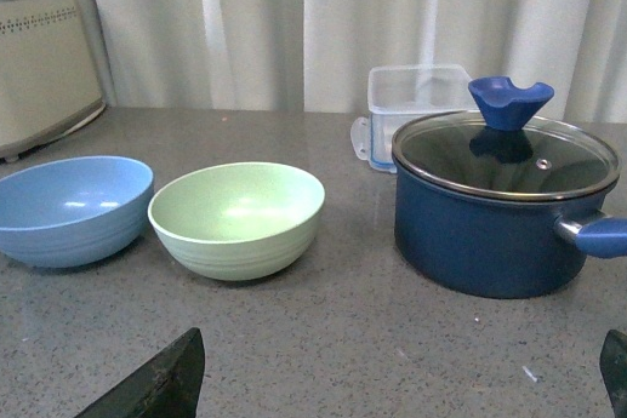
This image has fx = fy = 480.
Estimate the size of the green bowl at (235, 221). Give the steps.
Physical span ≈ 12.2 cm
Edges: (150, 221), (319, 221)
Apparent span = 319 − 150 = 169 px
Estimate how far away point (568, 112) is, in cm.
73.1
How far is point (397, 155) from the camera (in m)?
0.360
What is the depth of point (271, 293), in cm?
36.0
